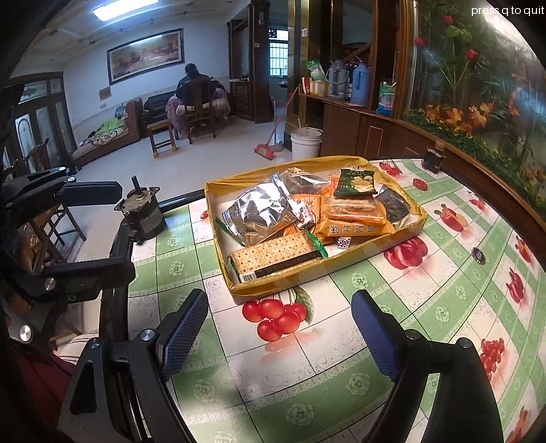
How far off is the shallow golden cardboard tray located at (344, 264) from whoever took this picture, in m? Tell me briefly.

I'd say 0.228 m.

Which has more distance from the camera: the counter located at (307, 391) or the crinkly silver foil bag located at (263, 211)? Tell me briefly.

My answer is the crinkly silver foil bag.

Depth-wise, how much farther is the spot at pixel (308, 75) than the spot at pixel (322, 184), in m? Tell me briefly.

It's 1.259 m deeper.

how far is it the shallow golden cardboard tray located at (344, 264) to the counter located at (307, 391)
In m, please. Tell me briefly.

It comes to 0.142 m.

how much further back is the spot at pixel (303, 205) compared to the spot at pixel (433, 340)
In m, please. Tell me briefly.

The spot at pixel (303, 205) is farther by 0.098 m.

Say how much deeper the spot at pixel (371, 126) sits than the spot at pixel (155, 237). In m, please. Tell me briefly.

That's about 0.954 m.

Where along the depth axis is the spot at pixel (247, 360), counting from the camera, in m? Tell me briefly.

Around 0.163 m.

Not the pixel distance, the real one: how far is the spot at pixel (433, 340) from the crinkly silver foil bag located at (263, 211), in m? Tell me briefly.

About 0.248 m.

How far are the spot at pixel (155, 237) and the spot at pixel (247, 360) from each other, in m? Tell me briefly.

My estimate is 0.220 m.

